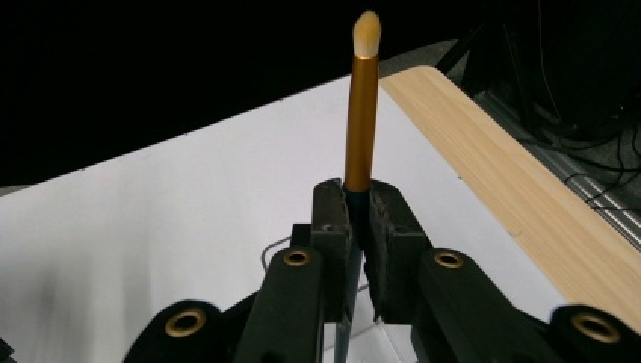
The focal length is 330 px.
Can you tell if the spot at <617, 167> is more than 200 cm away from the camera? Answer: no
Give me the range from the camera to the spot at <257, 250>. Answer: 30.3 cm
What's the range from the camera to the spot at <479, 82>? Answer: 134.3 cm
